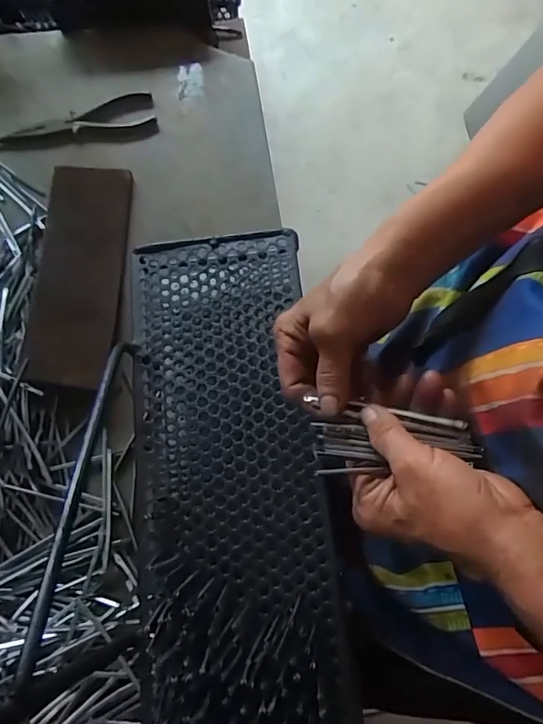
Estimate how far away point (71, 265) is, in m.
0.495
